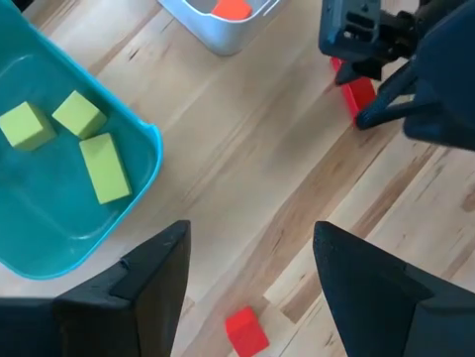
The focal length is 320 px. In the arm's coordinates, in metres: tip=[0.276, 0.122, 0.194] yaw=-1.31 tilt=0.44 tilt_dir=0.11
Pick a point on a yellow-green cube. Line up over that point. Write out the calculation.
Yellow-green cube: pixel (23, 123)
Spot straight below the gripper: (225, 218)
Gap right in the image ≈ -0.176 m
Gap up in the image ≈ 0.083 m
Image right, in the arm's axes = (cos(yaw), sin(yaw)) = (cos(-1.31), sin(-1.31)) = (0.258, -0.966)
Image up, in the arm's axes = (-sin(yaw), cos(yaw)) = (0.966, 0.258)
Move = gap right × image right + gap up × image up = -0.176 × (0.258, -0.966) + 0.083 × (0.966, 0.258) = (0.035, 0.191) m
Target = tip + move = (0.276, 0.122) + (0.035, 0.191) = (0.311, 0.313) m
Distance to move = √(0.035² + 0.191²) = 0.194 m
Already lined up (within 0.02 m)? 0.194 ≥ 0.02, so no
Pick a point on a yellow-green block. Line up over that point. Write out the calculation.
Yellow-green block: pixel (104, 165)
Spot straight below the gripper: (225, 218)
Gap right in the image ≈ -0.111 m
Gap up in the image ≈ 0.049 m
Image right, in the arm's axes = (cos(yaw), sin(yaw)) = (cos(-1.31), sin(-1.31)) = (0.258, -0.966)
Image up, in the arm's axes = (-sin(yaw), cos(yaw)) = (0.966, 0.258)
Move = gap right × image right + gap up × image up = -0.111 × (0.258, -0.966) + 0.049 × (0.966, 0.258) = (0.019, 0.120) m
Target = tip + move = (0.276, 0.122) + (0.019, 0.120) = (0.295, 0.242) m
Distance to move = √(0.019² + 0.120²) = 0.121 m
Already lined up (within 0.02 m)? 0.121 ≥ 0.02, so no
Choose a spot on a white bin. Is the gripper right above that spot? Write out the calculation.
White bin: pixel (225, 35)
Spot straight below the gripper: (225, 218)
Gap right in the image ≈ -0.004 m
Gap up in the image ≈ 0.157 m
Image right, in the arm's axes = (cos(yaw), sin(yaw)) = (cos(-1.31), sin(-1.31)) = (0.258, -0.966)
Image up, in the arm's axes = (-sin(yaw), cos(yaw)) = (0.966, 0.258)
Move = gap right × image right + gap up × image up = -0.004 × (0.258, -0.966) + 0.157 × (0.966, 0.258) = (0.151, 0.044) m
Target = tip + move = (0.276, 0.122) + (0.151, 0.044) = (0.427, 0.166) m
Distance to move = √(0.151² + 0.044²) = 0.157 m
Lined up (within 0.02 m)? 0.157 ≥ 0.02, so no
